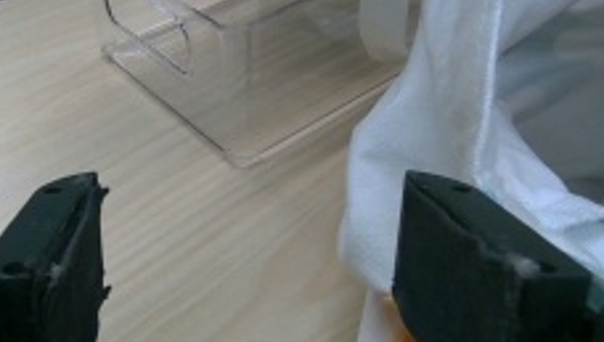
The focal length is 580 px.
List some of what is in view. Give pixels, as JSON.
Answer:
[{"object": "smooth transparent plastic bin", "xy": [239, 54]}]

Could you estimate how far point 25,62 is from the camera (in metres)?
0.35

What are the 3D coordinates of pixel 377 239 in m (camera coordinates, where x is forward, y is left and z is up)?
(0.171, -0.021, -0.020)

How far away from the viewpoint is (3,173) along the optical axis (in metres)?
0.27

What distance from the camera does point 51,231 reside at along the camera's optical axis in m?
0.07

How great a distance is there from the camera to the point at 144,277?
23.4 centimetres

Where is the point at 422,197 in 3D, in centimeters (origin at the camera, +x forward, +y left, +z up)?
(9.5, -1.8, -0.4)

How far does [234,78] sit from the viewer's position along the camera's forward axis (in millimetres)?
255

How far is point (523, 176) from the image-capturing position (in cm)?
14.4

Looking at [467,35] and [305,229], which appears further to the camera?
[305,229]

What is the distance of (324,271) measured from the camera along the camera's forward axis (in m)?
0.24

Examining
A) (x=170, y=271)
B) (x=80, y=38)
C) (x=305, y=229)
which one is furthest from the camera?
(x=80, y=38)

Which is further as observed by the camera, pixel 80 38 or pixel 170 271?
pixel 80 38

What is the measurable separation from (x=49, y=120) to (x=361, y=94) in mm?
177

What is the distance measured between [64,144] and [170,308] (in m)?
0.12

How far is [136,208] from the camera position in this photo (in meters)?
0.26

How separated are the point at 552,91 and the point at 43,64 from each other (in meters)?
0.29

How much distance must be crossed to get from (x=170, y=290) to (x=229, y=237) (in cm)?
3.6
